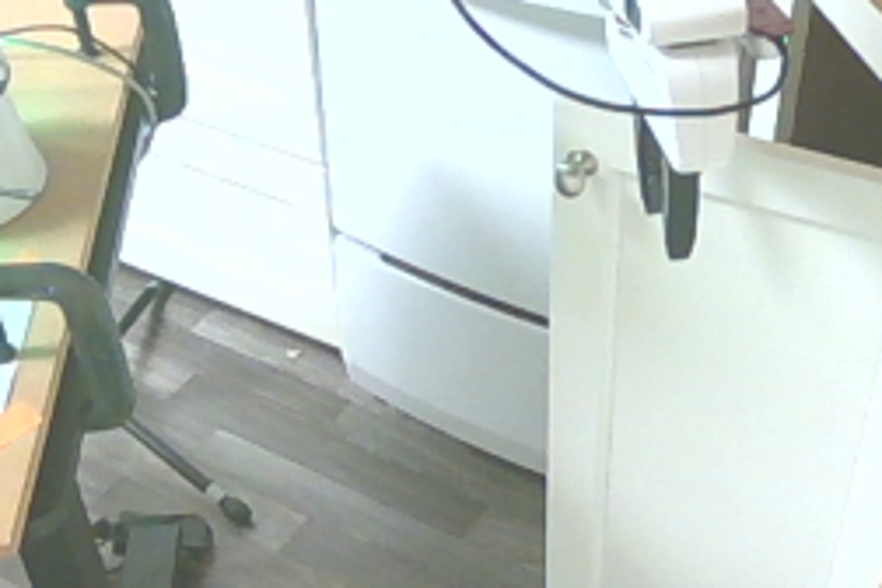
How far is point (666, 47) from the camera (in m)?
0.809
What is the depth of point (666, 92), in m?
0.808
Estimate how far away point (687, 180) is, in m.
0.902
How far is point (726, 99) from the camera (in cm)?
81.5
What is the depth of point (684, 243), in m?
0.937
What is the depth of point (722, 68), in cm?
80.9
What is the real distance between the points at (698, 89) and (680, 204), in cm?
12.4
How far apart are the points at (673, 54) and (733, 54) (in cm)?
3.6
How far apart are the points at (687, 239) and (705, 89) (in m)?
0.155
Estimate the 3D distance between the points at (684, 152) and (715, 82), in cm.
4.6
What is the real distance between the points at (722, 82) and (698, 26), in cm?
3.7
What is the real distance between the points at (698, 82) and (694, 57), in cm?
1.4
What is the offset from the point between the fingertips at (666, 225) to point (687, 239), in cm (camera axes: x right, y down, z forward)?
1.3, 1.0, -3.0
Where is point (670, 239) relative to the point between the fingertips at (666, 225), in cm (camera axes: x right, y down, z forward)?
0.1, 1.0, -3.3
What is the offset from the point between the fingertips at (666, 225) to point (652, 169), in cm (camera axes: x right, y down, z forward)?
-1.0, -4.0, 0.3
